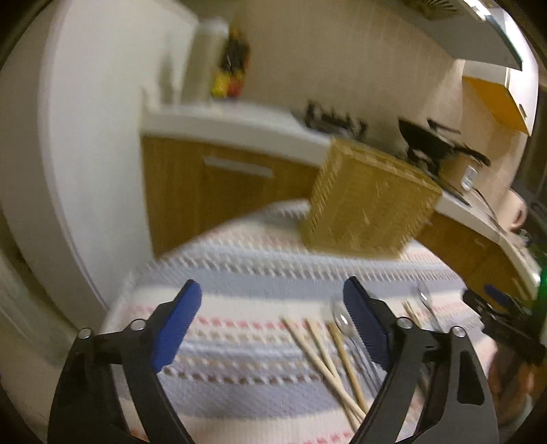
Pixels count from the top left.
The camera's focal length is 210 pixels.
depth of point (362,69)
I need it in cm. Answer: 69.6 cm
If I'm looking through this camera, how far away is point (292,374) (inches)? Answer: 6.2 in
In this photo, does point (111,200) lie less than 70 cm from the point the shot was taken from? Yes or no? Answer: yes
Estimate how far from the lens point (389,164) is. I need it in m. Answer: 0.278 m
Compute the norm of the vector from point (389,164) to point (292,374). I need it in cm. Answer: 30.6 cm
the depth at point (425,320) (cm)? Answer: 22.9 cm
